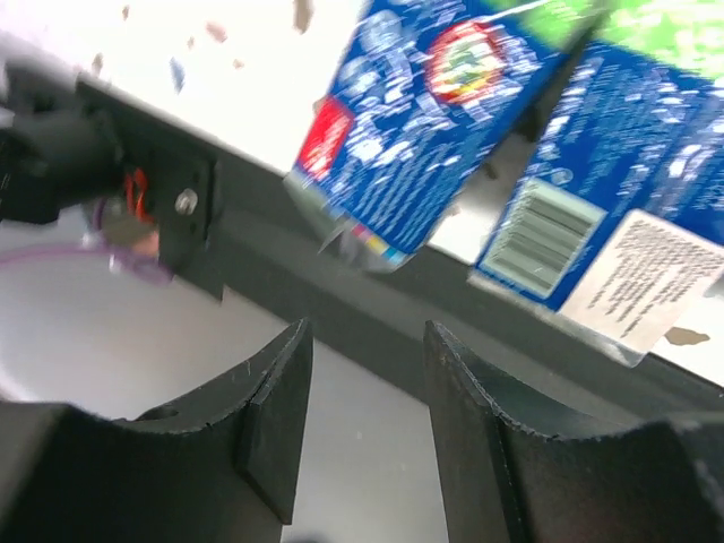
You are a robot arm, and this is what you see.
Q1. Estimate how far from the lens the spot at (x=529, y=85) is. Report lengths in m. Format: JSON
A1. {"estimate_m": 0.14}

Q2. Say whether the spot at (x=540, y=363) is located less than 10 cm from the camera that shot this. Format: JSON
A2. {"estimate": false}

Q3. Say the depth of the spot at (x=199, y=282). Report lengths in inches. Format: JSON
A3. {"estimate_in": 14}

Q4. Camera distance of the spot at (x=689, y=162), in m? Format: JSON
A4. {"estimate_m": 0.13}

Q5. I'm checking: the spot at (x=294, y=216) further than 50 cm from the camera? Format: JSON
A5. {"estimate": false}

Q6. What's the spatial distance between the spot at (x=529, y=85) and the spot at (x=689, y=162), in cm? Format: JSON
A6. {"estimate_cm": 5}

